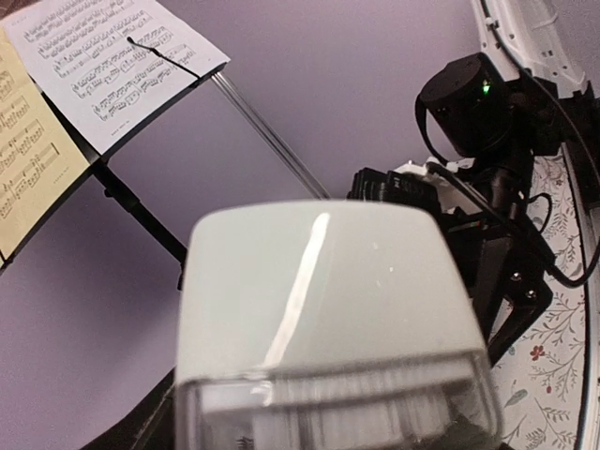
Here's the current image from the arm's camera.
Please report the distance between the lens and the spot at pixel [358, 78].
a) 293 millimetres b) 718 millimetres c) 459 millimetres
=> b
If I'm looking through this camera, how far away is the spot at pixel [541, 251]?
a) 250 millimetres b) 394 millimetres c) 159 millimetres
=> c
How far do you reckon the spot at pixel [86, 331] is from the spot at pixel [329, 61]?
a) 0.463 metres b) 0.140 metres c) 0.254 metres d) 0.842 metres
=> d
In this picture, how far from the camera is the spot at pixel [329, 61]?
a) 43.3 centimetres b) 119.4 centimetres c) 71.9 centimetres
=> c
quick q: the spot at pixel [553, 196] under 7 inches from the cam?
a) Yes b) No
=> b
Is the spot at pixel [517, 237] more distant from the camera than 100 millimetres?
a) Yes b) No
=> a
